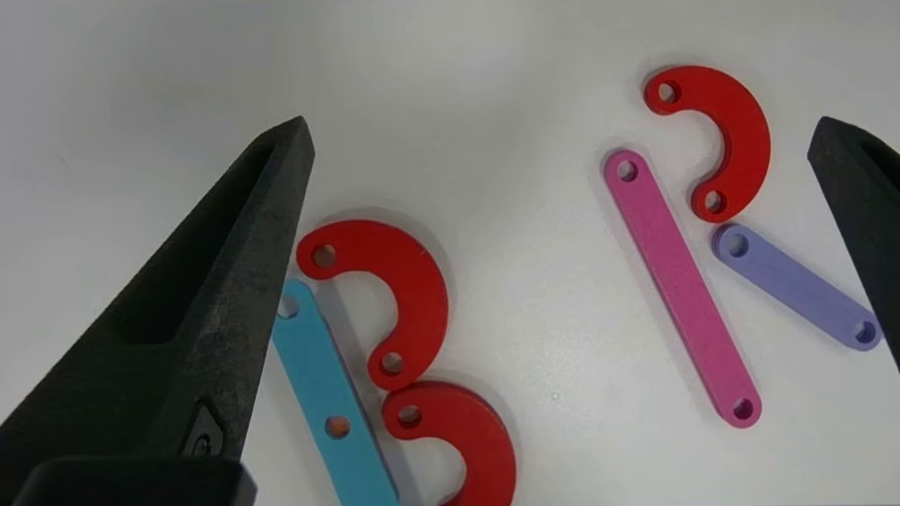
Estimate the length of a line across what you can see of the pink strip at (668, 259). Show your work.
Physical span ≈ 13.2 cm
Edges: (616, 151), (749, 425)
Apparent span = √((749 - 616)² + (425 - 151)²) = 305 px
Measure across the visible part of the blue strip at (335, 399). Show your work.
Physical span ≈ 2.1 cm
Edges: (302, 413), (354, 392)
Apparent span = √((354 - 302)² + (413 - 392)²) = 56 px
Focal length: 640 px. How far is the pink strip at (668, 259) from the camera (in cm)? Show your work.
Depth = focal length × physical span / apparent span = 640 × 13.2 / 305 = 27.7 cm
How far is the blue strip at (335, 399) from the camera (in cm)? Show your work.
Depth = focal length × physical span / apparent span = 640 × 2.1 / 56 = 24.0 cm
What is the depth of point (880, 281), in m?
0.103
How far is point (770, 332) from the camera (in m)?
0.282
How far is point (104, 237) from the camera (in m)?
0.249
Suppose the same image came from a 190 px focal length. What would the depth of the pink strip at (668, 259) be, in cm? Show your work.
Depth = focal length × physical span / apparent span = 190 × 13.2 / 305 = 8.2 cm
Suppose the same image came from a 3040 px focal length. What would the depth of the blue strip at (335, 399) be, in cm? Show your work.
Depth = focal length × physical span / apparent span = 3040 × 2.1 / 56 = 114.0 cm
